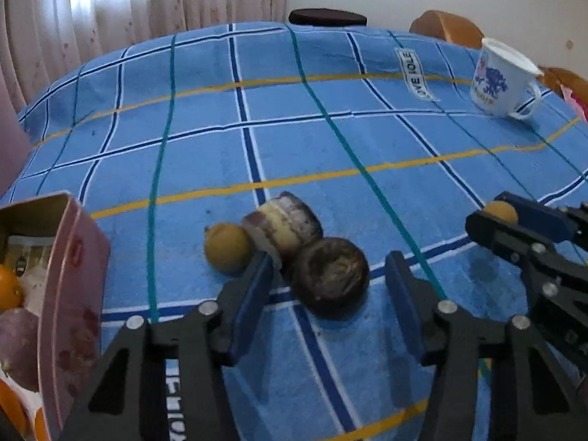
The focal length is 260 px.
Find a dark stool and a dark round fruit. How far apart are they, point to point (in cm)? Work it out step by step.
Dark stool: at (328, 16), depth ≈ 160.9 cm
Dark round fruit: at (331, 277), depth ≈ 11.3 cm
Offset across the image ≈ 132.9 cm
Depth offset = 160.9 - 11.3 = 149.6 cm
Distance = √(offset across the image² + depth offset²) = √(132.9² + 149.6²) = 200.1 cm
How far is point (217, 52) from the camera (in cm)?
25.9
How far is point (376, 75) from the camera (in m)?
0.309
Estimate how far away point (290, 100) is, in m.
0.255
